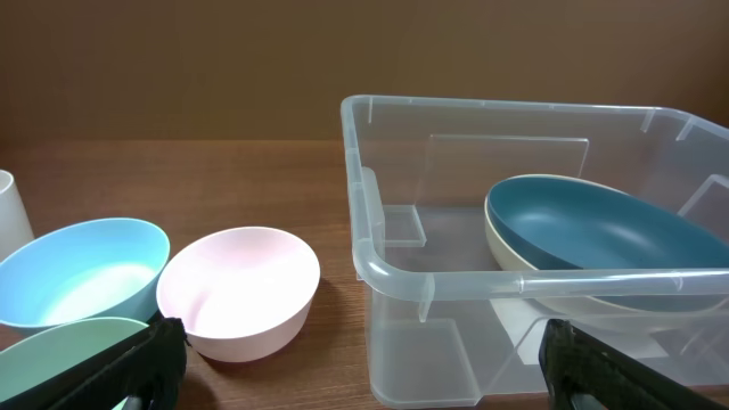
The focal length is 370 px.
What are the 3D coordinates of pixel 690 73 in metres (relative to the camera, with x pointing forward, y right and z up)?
(0.641, 0.570, 0.232)

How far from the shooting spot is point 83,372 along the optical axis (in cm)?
6.5

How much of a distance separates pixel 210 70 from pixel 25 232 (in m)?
0.32

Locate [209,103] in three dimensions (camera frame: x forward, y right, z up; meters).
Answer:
(0.561, -0.238, 0.157)

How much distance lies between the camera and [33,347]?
22.6cm

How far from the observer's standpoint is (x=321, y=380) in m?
0.26

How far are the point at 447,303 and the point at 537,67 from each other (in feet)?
1.82

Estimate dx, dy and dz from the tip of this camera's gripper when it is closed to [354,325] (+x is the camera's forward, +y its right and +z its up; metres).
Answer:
(0.210, -0.008, -0.065)

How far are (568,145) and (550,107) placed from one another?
0.178 feet

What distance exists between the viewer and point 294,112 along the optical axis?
0.58 m

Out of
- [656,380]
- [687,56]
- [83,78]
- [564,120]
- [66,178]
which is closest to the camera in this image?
[656,380]

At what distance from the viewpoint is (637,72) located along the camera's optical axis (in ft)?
2.06

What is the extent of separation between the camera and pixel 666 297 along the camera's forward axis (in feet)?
0.63

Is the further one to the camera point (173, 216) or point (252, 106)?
point (252, 106)

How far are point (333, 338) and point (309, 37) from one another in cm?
42.2

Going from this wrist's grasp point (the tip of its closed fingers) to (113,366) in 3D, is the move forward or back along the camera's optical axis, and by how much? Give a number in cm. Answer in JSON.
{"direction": "back", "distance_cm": 2.6}

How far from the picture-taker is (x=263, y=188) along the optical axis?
0.48 m

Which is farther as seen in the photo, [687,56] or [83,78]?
[687,56]

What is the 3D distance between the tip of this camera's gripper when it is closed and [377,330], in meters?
0.12

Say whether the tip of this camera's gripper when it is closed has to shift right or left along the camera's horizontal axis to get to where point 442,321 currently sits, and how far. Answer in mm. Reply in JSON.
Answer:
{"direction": "right", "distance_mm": 41}

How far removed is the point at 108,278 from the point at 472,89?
553 mm

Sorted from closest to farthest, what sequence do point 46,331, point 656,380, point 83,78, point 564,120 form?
point 656,380
point 46,331
point 564,120
point 83,78

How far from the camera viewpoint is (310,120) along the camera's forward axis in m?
0.60

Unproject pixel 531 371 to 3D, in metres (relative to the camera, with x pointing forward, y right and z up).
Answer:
(0.235, 0.106, -0.106)

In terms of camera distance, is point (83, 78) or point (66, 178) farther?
point (83, 78)

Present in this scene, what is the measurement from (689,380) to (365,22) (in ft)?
1.71

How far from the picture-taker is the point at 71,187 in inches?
17.94
